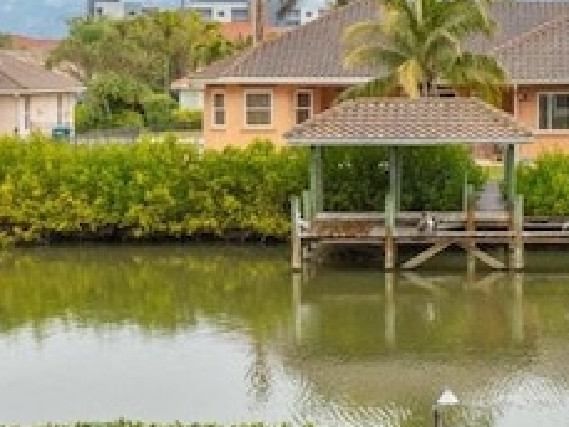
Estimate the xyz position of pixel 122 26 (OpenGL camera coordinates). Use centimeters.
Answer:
(-875, 1035, -7227)

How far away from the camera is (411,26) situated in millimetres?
29351

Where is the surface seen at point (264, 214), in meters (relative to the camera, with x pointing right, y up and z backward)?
(-0.41, -0.02, -28.79)

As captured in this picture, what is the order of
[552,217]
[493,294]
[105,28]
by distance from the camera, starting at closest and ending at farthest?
[493,294] < [552,217] < [105,28]

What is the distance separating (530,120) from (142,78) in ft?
114

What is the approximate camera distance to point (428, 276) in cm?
2353

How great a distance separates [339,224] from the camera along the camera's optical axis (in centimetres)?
2539

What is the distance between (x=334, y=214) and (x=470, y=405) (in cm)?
1315

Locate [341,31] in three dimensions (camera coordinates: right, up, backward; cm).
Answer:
(166, 531, -3724)

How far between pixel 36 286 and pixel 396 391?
10941 millimetres

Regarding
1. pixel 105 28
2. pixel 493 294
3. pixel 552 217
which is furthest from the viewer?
pixel 105 28

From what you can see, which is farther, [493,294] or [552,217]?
[552,217]

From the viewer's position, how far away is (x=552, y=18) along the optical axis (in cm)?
3947

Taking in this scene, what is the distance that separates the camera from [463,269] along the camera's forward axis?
80.0ft

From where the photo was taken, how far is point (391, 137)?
2474 cm

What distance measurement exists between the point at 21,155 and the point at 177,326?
1230 cm

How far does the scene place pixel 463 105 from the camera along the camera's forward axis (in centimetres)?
2567

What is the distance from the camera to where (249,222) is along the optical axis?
28843 millimetres

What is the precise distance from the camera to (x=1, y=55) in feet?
163

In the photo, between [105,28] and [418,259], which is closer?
[418,259]

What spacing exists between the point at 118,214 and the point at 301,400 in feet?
53.5

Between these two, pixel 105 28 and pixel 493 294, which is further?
pixel 105 28

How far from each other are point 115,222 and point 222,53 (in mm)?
38022
